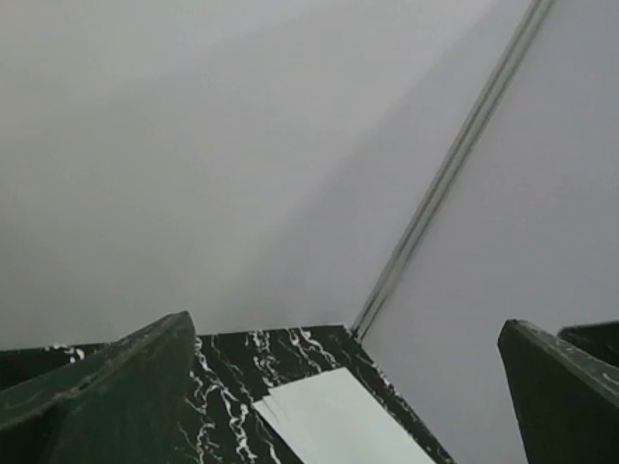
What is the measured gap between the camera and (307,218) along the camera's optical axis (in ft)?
3.274

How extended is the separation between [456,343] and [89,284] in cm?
67.5

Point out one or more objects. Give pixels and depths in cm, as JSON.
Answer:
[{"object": "metal strip", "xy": [467, 141], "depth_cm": 106.9}]

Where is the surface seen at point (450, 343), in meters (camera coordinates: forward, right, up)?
(1.078, 0.285, -0.226)

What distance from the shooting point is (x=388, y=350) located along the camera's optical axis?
1.205 m

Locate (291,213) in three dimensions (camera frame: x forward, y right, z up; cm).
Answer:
(97.2, -2.9, 3.2)

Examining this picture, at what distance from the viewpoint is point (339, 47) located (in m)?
0.823

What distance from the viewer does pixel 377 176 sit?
3.366ft

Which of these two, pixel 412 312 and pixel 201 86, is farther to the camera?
pixel 412 312

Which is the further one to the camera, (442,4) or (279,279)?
(279,279)

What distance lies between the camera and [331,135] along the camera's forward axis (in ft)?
2.996

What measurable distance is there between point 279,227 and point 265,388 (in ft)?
0.942

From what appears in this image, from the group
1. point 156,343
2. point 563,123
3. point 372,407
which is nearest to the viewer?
point 156,343

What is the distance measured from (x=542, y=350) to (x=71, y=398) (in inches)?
3.57

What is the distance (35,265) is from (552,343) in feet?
2.592

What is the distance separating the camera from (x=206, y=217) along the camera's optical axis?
88.0 centimetres

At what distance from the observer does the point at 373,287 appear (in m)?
1.230

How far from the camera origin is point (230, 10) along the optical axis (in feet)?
2.330
